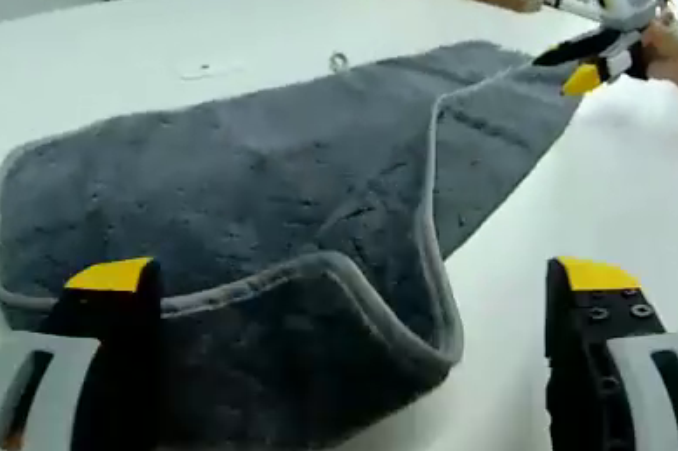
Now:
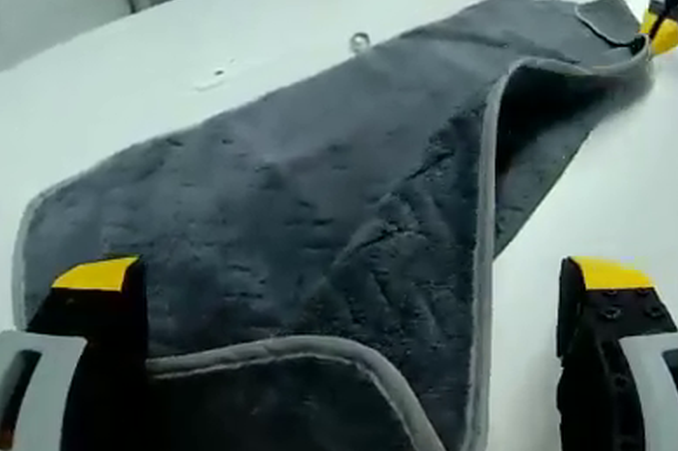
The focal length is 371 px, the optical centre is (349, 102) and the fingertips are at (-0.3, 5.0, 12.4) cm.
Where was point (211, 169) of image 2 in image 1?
[200, 147]
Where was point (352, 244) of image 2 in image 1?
[335, 222]
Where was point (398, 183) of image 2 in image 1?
[369, 178]
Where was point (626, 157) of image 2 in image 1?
[572, 185]
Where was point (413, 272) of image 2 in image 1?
[385, 241]
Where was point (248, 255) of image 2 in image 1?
[237, 224]
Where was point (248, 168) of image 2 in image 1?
[236, 150]
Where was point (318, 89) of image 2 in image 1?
[301, 95]
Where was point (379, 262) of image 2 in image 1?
[355, 231]
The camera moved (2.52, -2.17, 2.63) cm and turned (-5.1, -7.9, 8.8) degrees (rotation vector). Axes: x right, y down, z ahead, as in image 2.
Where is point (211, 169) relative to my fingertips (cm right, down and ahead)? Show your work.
In image 1: (200, 147)
Lens distortion: small
With the camera's turn undone = (200, 147) rotated by (5.1, 7.9, -8.8) degrees = (263, 130)
Shift in x = 263 − 211 = 52 px
Pixels from centre = 263 − 349 = -86 px
Depth = (focal length × move right − pixels from centre × move ahead) / shift = (371 × 2.52 − (-86) × 2.63) / 52 = (934.92 − (-226.18)) / 52 = 1161.1 / 52 = 22.3 cm
Right of the camera ≈ -8.8 cm
Down from the camera ≈ 4.3 cm
From the fingertips = (right, down, depth) − fingertips = (-8.8, 4.3, 22.3) − (-0.3, 5.0, 12.4) = (-8.5, -0.7, 9.9) cm
Would the fingertips close on that exact spot? no
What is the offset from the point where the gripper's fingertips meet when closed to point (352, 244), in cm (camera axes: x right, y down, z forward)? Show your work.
In image 1: (335, 222)
Lens distortion: small
With the camera's turn undone = (335, 222) rotated by (5.1, 7.9, -8.8) degrees = (402, 184)
Shift in y = 184 − 244 = -60 px
Pixels from centre = 184 − 102 = 82 px
Depth = (focal length × move down − pixels from centre × move ahead) / shift = (371 × (-2.17) − 82 × 2.63) / (-60) = (-805.07 − 215.66) / (-60) = -1020.73 / (-60) = 17.0 cm
Right of the camera ≈ 0.2 cm
Down from the camera ≈ 6.9 cm
From the fingertips = (right, down, depth) − fingertips = (0.2, 6.9, 17.0) − (-0.3, 5.0, 12.4) = (0.5, 1.9, 4.6) cm
Would the fingertips close on that exact spot? no
